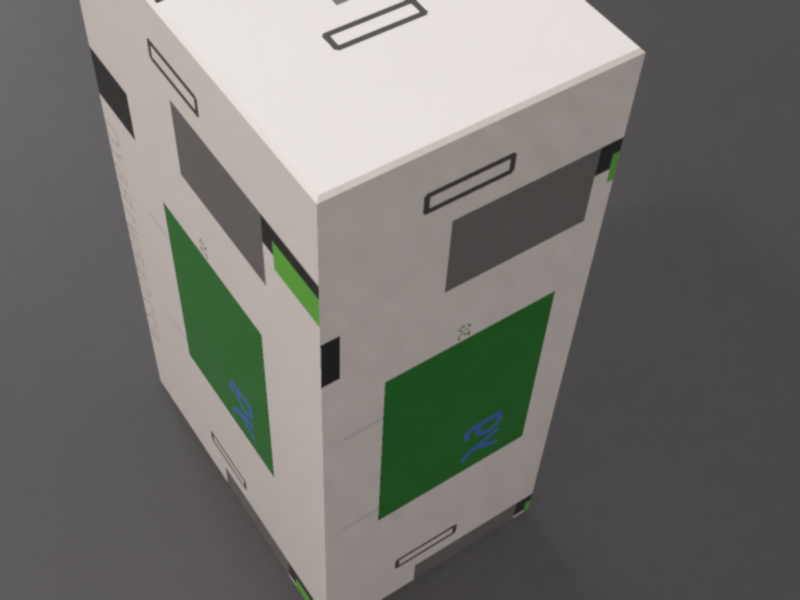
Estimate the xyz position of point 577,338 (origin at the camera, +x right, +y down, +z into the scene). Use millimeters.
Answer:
(54, 12, 367)

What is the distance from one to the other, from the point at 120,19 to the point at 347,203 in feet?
0.233

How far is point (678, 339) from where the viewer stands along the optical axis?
36.8 cm

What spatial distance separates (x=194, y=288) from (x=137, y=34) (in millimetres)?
66

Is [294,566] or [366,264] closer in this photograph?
[366,264]

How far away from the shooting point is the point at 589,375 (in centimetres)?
35.9

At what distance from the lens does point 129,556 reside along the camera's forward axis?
0.317 metres

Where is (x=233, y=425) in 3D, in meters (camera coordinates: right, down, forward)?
(-0.041, 0.031, 0.293)

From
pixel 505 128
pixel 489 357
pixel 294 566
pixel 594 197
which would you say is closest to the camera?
pixel 505 128

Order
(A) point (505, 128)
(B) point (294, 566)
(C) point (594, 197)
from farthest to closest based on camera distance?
(B) point (294, 566), (C) point (594, 197), (A) point (505, 128)

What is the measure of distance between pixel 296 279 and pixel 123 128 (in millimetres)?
78

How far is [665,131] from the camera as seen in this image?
42.5cm

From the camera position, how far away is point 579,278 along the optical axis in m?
0.248

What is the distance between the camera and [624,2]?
468mm

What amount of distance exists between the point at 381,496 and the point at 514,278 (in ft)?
0.212

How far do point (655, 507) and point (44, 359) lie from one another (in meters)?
0.182

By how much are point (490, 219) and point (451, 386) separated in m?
0.050

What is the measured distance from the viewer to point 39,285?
372 mm

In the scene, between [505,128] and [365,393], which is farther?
[365,393]

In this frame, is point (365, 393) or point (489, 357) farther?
point (489, 357)

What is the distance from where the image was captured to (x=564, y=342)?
26.6cm

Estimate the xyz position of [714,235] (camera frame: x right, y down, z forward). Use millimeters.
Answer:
(104, -21, 395)

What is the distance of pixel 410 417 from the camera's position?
247 mm
